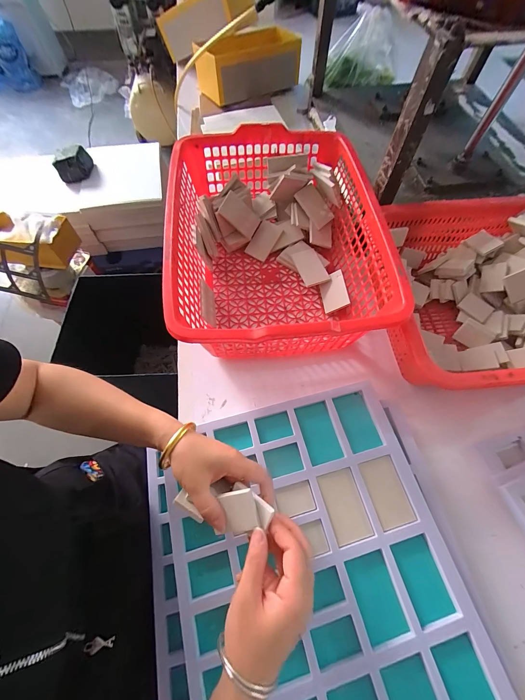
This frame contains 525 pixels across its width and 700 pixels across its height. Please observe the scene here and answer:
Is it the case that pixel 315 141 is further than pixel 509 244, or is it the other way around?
pixel 315 141

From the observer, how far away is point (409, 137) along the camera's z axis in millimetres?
432

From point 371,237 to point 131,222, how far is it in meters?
1.197

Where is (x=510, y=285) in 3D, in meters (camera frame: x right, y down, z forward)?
(0.465, -0.121, 0.516)

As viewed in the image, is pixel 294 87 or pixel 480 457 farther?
pixel 294 87

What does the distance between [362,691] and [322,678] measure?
0.054 metres

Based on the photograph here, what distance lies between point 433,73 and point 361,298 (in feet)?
1.014

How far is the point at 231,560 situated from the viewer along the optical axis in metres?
0.355

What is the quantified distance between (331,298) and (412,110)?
1.008 feet

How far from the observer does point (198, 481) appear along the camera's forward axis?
29.4 cm

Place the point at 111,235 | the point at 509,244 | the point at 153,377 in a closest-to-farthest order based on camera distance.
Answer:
1. the point at 509,244
2. the point at 153,377
3. the point at 111,235

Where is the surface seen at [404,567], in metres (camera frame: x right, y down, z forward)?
(0.188, 0.288, 0.364)

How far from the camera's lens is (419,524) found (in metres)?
0.379

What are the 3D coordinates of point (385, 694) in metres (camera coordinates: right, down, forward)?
(0.141, 0.396, 0.315)

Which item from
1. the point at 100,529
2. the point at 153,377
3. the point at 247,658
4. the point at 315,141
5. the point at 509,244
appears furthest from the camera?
the point at 153,377

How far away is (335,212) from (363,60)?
0.519 m

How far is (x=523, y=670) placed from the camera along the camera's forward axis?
351 mm

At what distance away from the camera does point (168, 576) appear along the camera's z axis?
1.245ft

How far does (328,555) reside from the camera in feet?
1.184

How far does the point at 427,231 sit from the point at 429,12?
0.307 metres

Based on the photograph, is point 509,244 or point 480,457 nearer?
point 480,457

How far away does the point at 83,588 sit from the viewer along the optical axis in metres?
0.339

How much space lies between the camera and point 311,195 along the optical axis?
1.931 ft
